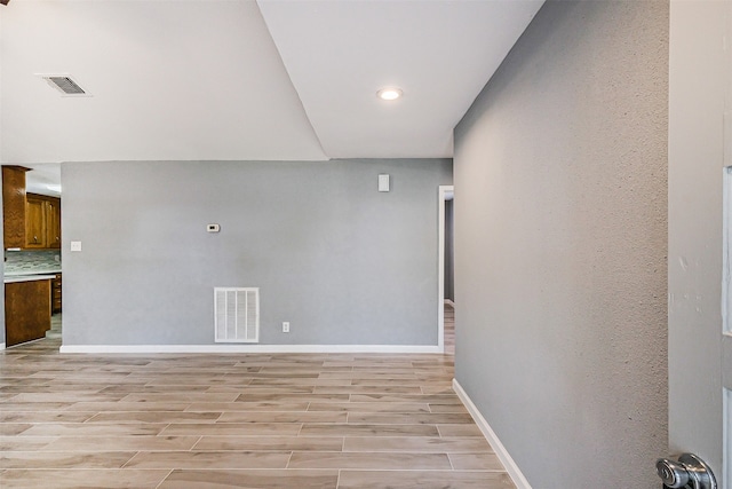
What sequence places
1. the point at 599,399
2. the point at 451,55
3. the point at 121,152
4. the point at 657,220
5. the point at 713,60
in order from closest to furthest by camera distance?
the point at 713,60 → the point at 657,220 → the point at 599,399 → the point at 451,55 → the point at 121,152

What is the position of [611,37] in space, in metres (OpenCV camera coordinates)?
(0.74, -0.63, 1.12)

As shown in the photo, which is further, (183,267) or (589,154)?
(183,267)

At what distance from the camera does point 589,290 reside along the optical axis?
48.7 inches

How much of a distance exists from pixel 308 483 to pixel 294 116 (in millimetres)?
2919

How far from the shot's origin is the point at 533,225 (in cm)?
166

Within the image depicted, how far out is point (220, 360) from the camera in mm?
4023

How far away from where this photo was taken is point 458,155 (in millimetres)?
2988

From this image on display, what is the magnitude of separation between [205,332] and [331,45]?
3595 millimetres

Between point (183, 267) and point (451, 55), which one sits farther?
point (183, 267)

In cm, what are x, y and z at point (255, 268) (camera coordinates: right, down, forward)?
(-128, 28, 428)

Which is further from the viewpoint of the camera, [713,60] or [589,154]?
[589,154]

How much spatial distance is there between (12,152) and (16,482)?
3.75 metres

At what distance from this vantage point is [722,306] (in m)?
0.54

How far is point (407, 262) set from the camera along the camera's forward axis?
4.25 meters

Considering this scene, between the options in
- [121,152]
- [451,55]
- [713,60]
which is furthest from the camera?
[121,152]

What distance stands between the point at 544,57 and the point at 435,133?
1769mm

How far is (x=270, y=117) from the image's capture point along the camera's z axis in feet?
11.4

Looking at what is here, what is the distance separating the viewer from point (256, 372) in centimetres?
361

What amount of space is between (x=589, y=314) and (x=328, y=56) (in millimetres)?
1703

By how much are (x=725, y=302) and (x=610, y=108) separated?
2.65 feet

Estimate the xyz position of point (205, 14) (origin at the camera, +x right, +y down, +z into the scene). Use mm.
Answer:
(-1009, -1444, 2322)

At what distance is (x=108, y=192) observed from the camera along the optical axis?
4.30 meters
